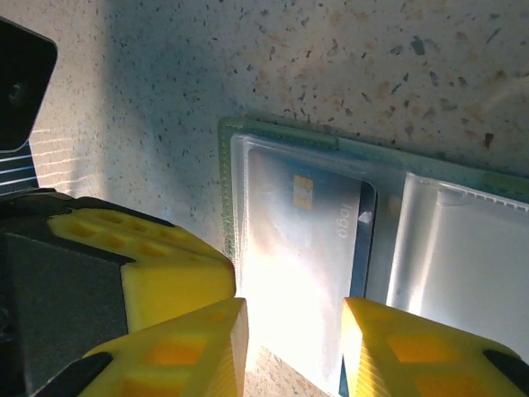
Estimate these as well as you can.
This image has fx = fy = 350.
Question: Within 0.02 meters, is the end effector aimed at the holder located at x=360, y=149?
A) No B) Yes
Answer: A

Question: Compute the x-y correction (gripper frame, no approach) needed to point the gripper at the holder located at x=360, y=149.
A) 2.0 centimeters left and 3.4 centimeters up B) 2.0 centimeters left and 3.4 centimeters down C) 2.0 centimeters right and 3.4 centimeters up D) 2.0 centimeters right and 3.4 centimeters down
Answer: C

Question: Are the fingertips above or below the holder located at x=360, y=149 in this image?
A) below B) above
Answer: A

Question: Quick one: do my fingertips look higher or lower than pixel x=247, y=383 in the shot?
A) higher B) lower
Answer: A

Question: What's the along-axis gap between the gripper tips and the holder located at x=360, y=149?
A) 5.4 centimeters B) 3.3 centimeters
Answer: B

